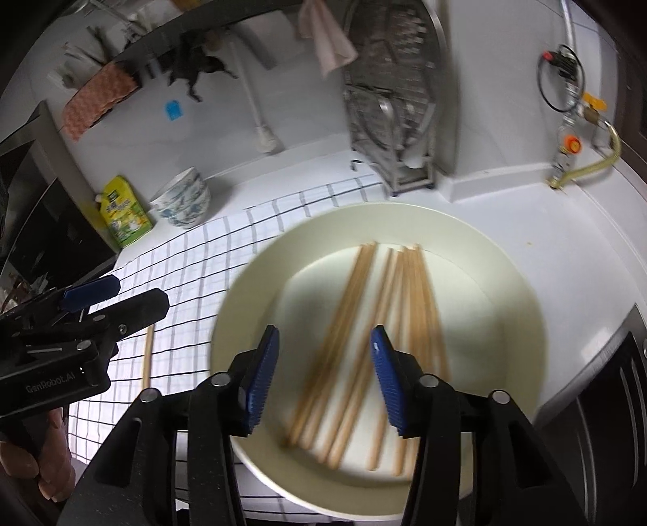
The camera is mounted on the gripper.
Q: Tell me the distance between the camera and point (367, 120). [cm] Format: JSON
A: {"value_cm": 38.8}
Q: Depth to point (483, 164), please. [cm] Format: JSON
A: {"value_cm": 32.1}
Q: I'm trying to tell which is farther from the camera, point (188, 180) or point (526, 269). Format: JSON
A: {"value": "point (188, 180)"}
Q: From this vantage point, how far off is point (389, 322) in cm? Format: JSON
A: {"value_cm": 23.6}
Q: Distance of point (188, 180) relative to point (439, 404) in cm? Format: JSON
A: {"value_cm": 49.0}
Q: Estimate depth: point (197, 428). [cm] Format: JSON
A: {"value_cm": 5.2}
